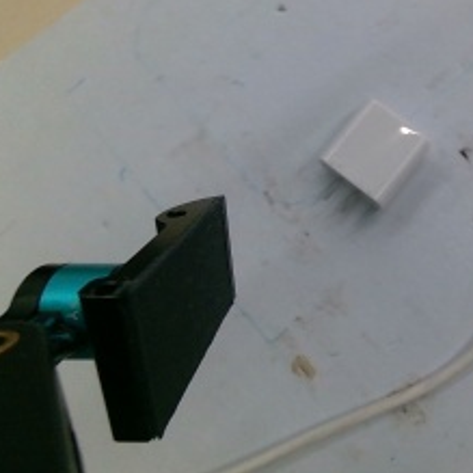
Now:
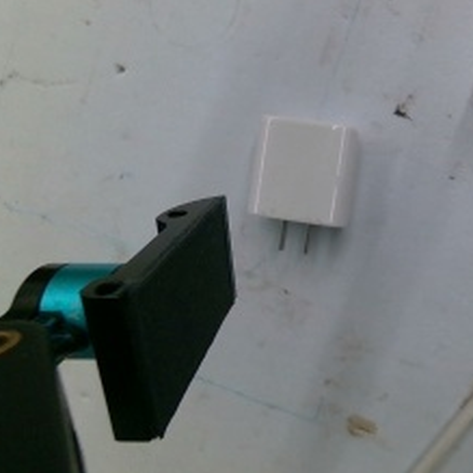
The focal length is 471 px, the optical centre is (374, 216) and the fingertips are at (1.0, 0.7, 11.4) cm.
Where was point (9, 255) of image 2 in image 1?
[115, 92]
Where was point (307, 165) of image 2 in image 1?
[383, 148]
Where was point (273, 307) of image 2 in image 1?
[290, 240]
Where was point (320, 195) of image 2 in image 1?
[380, 174]
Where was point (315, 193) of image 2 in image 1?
[377, 170]
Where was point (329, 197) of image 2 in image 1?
[384, 180]
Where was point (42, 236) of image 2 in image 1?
[148, 90]
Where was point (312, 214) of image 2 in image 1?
[365, 185]
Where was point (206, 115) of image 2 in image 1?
[324, 75]
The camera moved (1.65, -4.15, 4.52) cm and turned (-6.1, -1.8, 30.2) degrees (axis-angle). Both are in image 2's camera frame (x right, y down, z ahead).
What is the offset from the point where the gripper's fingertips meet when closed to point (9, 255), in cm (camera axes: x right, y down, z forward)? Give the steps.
Same point in image 1: (115, 92)
Lens distortion: small
With the camera's turn undone = (115, 92) rotated by (6.1, 1.8, -30.2) degrees = (89, 188)
Shift in x = 89 - 9 = 80 px
Pixels from centre = 89 - 374 = -285 px
Depth = (focal length × move right - pixels from centre × move ahead) / shift = (471 × 1.65 - (-285) × 4.52) / 80 = (777.15 - (-1288.2)) / 80 = 2065.35 / 80 = 25.8 cm
Right of the camera ≈ -20.2 cm
Down from the camera ≈ 2.2 cm
From the fingertips = (right, down, depth) - fingertips = (-20.2, 2.2, 25.8) - (1.0, 0.7, 11.4) = (-21.2, 1.5, 14.4) cm
Would closing now pinch that exact spot? no
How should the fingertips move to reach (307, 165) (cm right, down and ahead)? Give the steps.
Same point in image 1: (383, 148)
Lens distortion: small
With the camera's turn undone = (383, 148) rotated by (6.1, 1.8, -30.2) degrees = (348, 99)
Shift in y = 99 - 165 = -66 px
Pixels from centre = 99 - 216 = -117 px
Depth = (focal length × move down - pixels from centre × move ahead) / shift = (471 × (-4.15) - (-117) × 4.52) / (-66) = (-1954.65 - (-528.84)) / (-66) = -1425.81 / (-66) = 21.6 cm
Right of the camera = (x - centre x) × depth / focal length = (307 - 374) × 21.6 / 471 = -3.1 cm
Down from the camera = (y - centre y) × depth / focal length = (165 - 216) × 21.6 / 471 = -2.3 cm
From the fingertips = (right, down, depth) - fingertips = (-3.1, -2.3, 21.6) - (1.0, 0.7, 11.4) = (-4.1, -3.0, 10.2) cm
Would closing now pinch that exact spot? no
